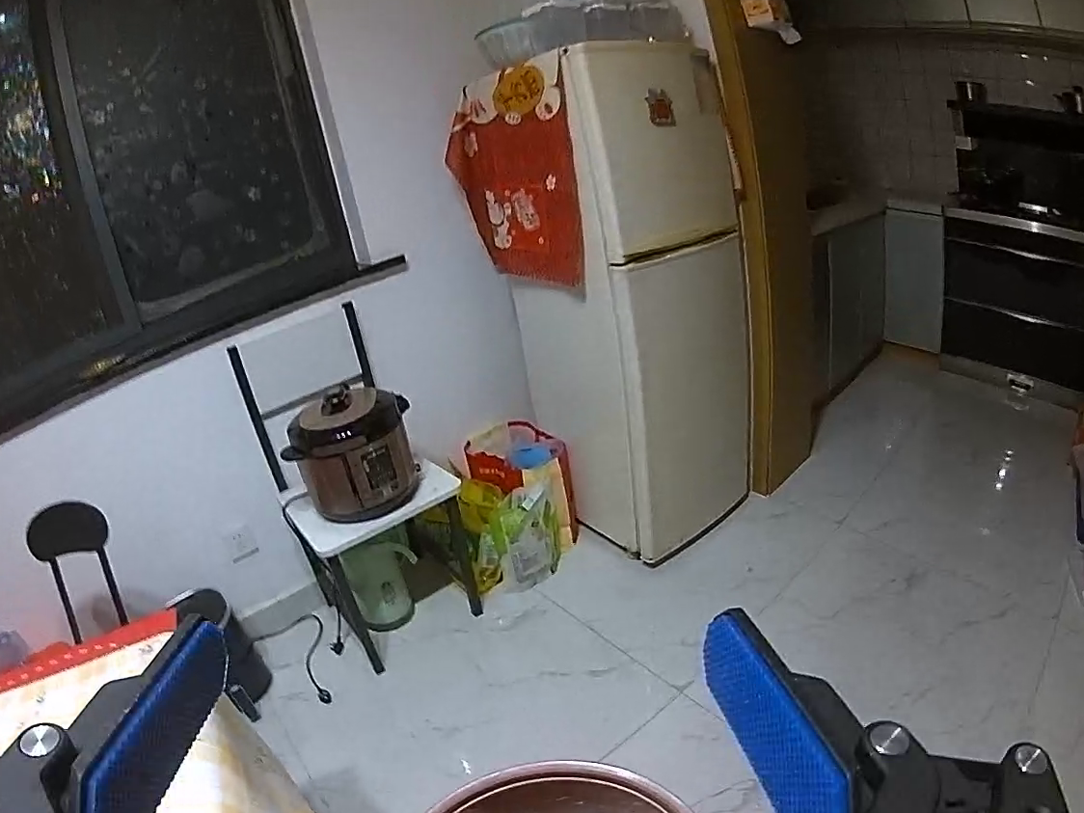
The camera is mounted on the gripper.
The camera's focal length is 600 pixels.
From the camera's view, relative to the pressure cooker, the brown bin at (551, 811) is on the right.
In this photo, the way the pressure cooker must go, left or right, to reach the white fridge at (636, 364) is right.
toward the brown bin at (551, 811), the camera-relative depth direction for the pressure cooker: closer
depth from camera, the brown bin at (551, 811) vs the white fridge at (636, 364): closer
The brown bin at (551, 811) is the target; the vertical direction the pressure cooker needs to travel in the image is down.
